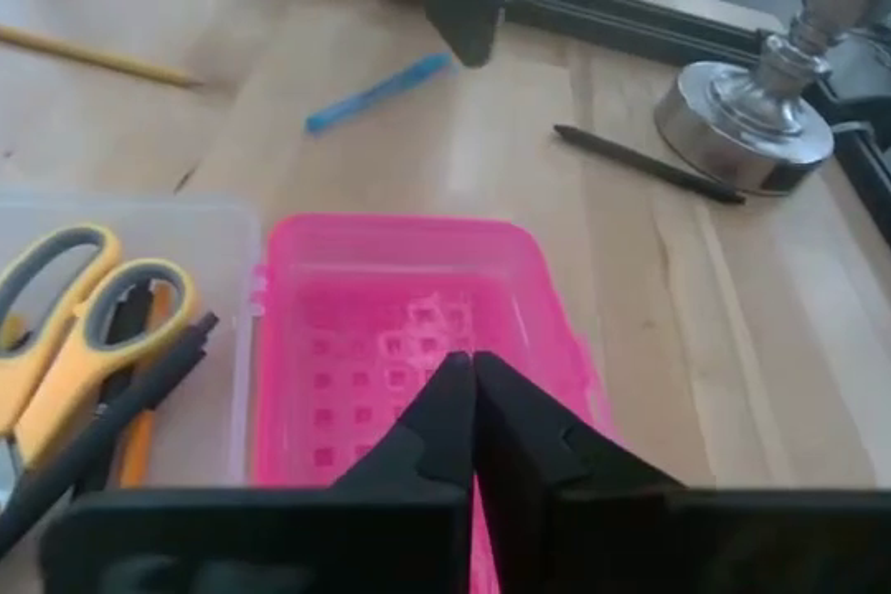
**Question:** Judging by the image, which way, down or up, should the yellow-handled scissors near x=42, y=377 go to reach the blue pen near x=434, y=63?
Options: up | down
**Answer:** up

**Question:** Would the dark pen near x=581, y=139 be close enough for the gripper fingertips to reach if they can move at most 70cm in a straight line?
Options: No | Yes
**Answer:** Yes

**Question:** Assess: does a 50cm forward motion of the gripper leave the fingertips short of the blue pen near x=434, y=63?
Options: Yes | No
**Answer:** No

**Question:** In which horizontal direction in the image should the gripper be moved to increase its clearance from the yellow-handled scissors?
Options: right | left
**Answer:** right

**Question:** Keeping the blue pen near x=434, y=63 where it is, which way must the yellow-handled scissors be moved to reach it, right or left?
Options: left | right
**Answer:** right

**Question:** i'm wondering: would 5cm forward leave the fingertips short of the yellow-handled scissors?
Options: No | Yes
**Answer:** Yes

